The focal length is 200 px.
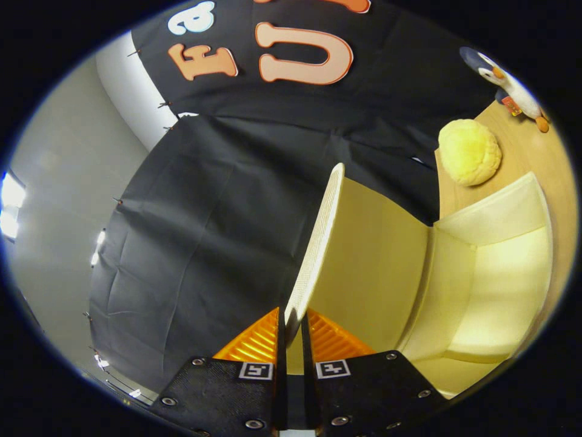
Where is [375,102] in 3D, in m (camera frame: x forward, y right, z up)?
(0.594, 0.326, 0.520)

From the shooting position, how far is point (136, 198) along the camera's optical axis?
2.432 feet

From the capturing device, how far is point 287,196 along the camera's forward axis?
2.555 feet

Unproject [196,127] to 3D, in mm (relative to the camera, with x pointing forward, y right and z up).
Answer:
(917, -524, 588)

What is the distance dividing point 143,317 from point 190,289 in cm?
29.1

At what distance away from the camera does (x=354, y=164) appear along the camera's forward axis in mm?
818

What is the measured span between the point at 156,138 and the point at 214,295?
1336mm

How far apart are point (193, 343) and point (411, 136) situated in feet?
4.37

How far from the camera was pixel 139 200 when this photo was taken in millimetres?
739

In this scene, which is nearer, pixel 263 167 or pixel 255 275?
pixel 255 275

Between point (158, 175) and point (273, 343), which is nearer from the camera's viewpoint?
point (273, 343)

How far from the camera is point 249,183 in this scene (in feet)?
2.62

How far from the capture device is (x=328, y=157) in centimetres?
83.1

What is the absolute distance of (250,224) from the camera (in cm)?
73.8

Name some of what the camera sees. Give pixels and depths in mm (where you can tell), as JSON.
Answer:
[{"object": "penguin toy", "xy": [509, 88]}, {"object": "wooden table", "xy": [527, 151]}, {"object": "round yellow plush", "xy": [470, 151]}, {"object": "black cloth wall", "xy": [212, 218], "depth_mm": 739}, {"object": "storage box", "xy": [479, 273]}]

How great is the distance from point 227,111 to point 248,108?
138 millimetres

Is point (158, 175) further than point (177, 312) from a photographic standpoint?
Yes

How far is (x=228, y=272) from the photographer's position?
0.67 m
